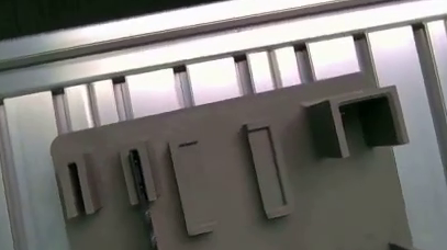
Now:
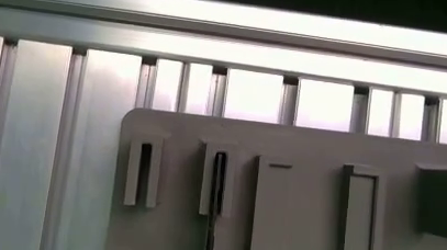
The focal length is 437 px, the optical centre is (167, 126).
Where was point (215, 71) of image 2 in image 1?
[117, 81]
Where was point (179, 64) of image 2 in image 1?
[83, 86]
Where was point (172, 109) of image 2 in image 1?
[90, 125]
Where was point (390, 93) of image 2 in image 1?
[264, 53]
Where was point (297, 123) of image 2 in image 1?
[195, 102]
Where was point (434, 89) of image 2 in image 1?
[297, 38]
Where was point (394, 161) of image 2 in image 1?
[283, 108]
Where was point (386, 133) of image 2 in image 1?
[271, 86]
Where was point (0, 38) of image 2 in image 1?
out of view
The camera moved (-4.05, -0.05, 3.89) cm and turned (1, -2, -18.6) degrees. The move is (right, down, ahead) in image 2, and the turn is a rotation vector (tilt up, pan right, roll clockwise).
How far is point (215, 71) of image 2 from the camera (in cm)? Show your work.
Match in image 1: (117, 81)
Lens distortion: small
With the camera's turn undone = (117, 81) rotated by (-1, 2, 18.6) degrees = (148, 78)
Parallax in x = 148 - 215 = -67 px
Pixels from centre = 148 - 167 = -19 px
Depth = (focal length * move right - pixels from centre * move ahead) / parallax = (437 * (-4.05) - (-19) * 3.89) / (-67) = (-1769.85 - (-73.91)) / (-67) = -1695.94 / (-67) = 25.3 cm
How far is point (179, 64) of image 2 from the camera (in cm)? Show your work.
Match in image 1: (83, 86)
Lens distortion: small
With the camera's turn undone = (83, 86) rotated by (-1, 2, 18.6) degrees = (114, 72)
Parallax in x = 114 - 179 = -65 px
Pixels from centre = 114 - 167 = -53 px
Depth = (focal length * move right - pixels from centre * move ahead) / parallax = (437 * (-4.05) - (-53) * 3.89) / (-65) = (-1769.85 - (-206.17)) / (-65) = -1563.68 / (-65) = 24.1 cm
